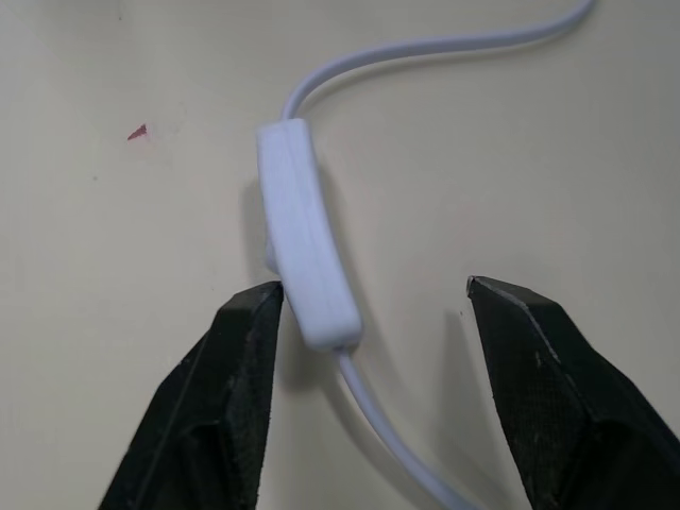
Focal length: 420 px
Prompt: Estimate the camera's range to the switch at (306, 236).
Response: Approximately 4.0 inches.

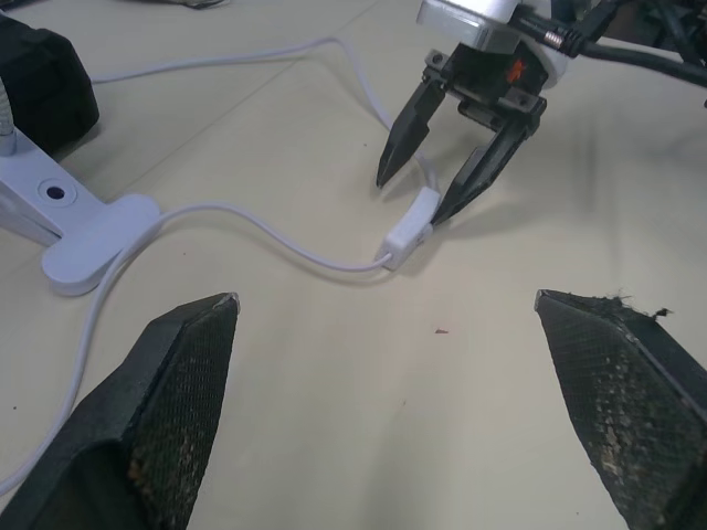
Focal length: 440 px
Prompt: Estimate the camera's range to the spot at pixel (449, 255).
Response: Approximately 10.3 inches.

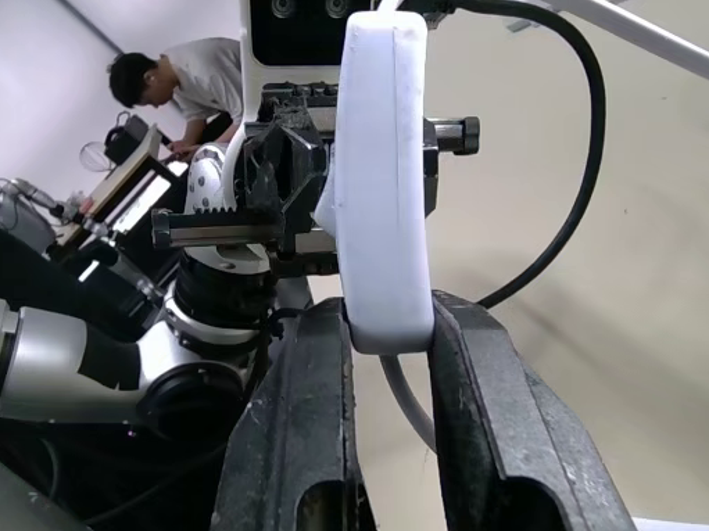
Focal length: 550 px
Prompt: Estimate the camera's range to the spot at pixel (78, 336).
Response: Approximately 12.8 inches.

